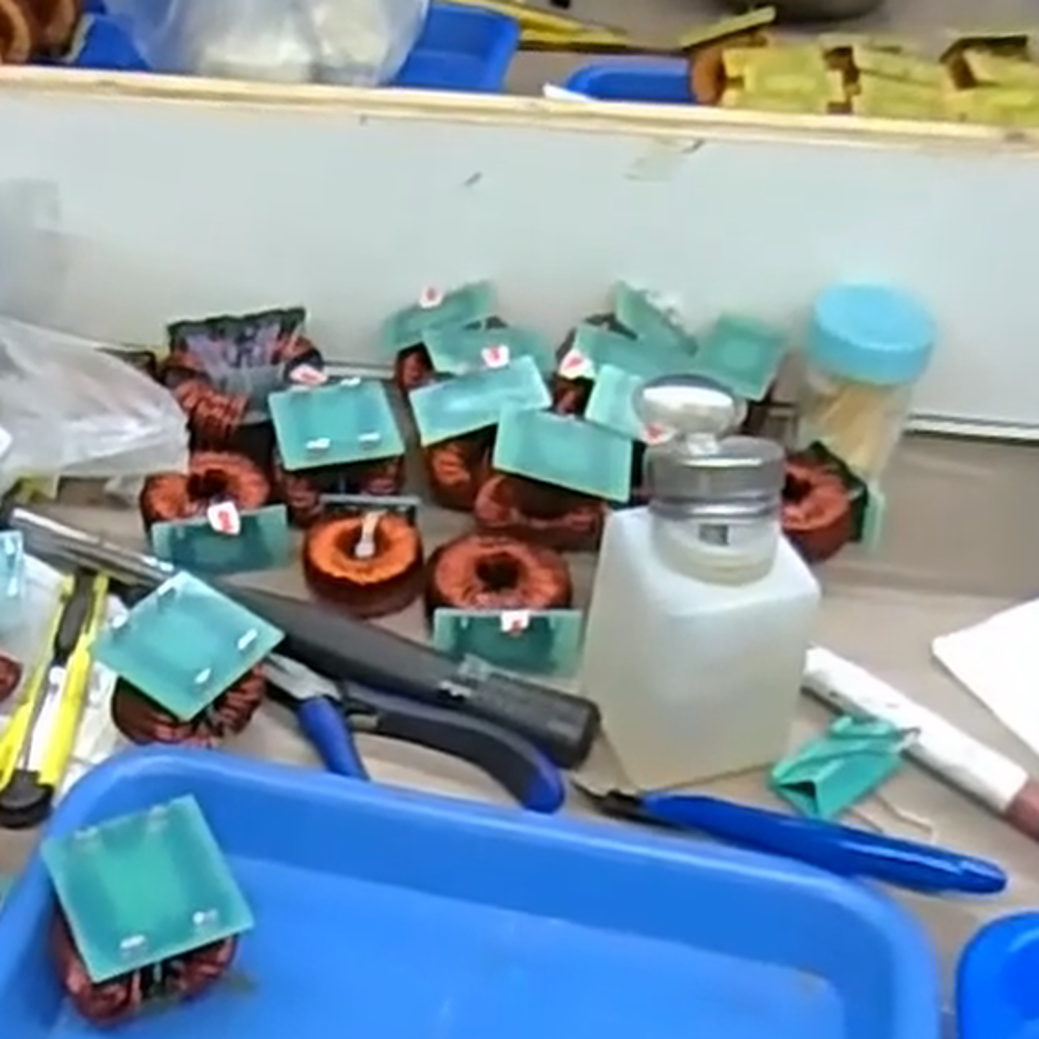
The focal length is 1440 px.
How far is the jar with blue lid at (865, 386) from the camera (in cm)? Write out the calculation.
Edge pixels: (901, 289), (835, 458)
Physical size ~ 7.2 cm
Size in pixels = sqrt((901 - 835)**2 + (458 - 289)**2) = 181 px
Distance = focal length * physical size / size in pixels = 1440 * 7.2 / 181 = 57.3 cm
